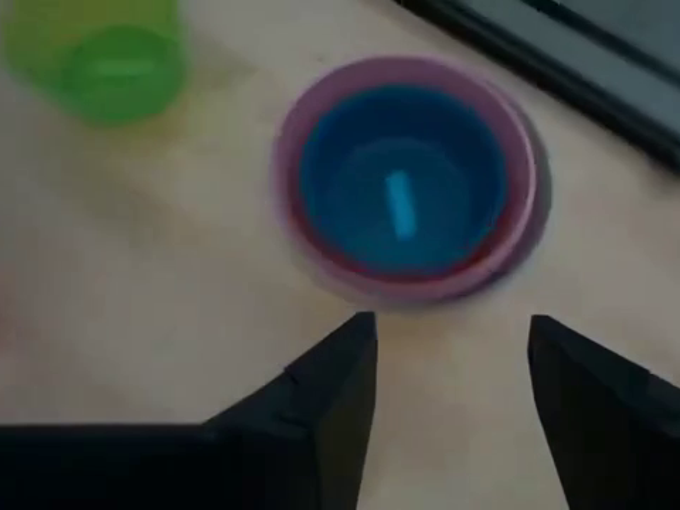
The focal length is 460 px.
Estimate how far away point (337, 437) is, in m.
0.072
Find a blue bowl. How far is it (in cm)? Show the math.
Position in the image: (404, 179)
Edges: (299, 177), (504, 183)
Apparent span = √((504 − 299)² + (183 − 177)²) = 205 px
Real span ≈ 12.4 cm
Distance from the camera = focal length × real span / apparent span = 460 × 12.4 / 205 = 27.8 cm
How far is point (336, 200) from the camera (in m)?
0.282
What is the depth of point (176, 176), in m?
0.346
